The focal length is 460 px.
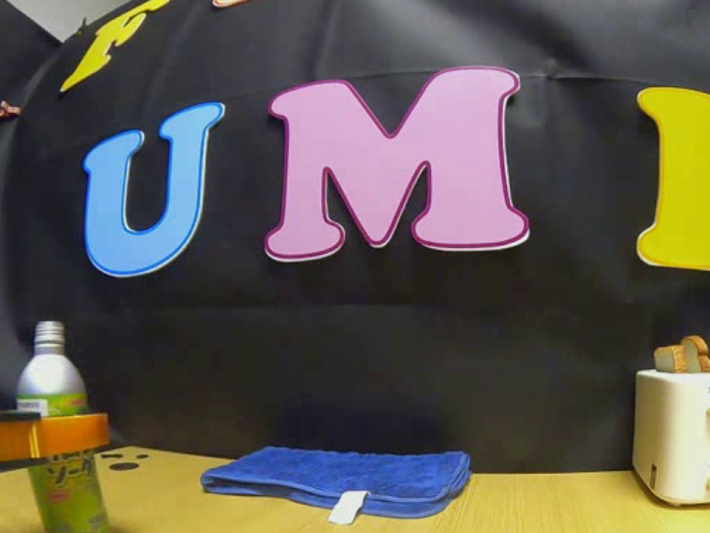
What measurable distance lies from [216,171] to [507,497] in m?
0.741

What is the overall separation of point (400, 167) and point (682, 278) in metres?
0.456

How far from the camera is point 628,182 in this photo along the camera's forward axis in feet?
1.839

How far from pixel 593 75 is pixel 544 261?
35.6 centimetres

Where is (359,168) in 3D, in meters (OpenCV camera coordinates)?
(0.002, -0.171, 0.684)

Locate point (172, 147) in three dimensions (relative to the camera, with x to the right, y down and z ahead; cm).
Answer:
(-34.9, -26.8, 78.1)

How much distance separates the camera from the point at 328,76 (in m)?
0.720

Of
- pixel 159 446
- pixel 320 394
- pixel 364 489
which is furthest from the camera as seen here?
pixel 159 446

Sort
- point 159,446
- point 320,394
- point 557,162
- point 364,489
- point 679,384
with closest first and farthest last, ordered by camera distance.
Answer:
point 679,384 → point 364,489 → point 557,162 → point 320,394 → point 159,446

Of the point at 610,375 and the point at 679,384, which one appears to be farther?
the point at 610,375

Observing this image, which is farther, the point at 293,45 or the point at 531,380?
the point at 293,45

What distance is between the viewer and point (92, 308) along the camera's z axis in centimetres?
83.6

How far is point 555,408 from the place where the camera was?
23.01 inches

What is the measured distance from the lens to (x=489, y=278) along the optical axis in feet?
2.046

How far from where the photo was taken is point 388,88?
2.248 feet

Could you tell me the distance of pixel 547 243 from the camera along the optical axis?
599 mm

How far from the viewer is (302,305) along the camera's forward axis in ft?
2.311

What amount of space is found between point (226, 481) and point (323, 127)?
0.625 metres

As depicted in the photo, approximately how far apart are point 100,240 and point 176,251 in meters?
0.213

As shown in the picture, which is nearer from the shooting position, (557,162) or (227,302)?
(557,162)

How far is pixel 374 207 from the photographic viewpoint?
0.675 m

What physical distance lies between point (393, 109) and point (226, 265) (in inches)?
15.22

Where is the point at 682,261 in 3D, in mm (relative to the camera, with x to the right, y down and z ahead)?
(455, -35, 522)
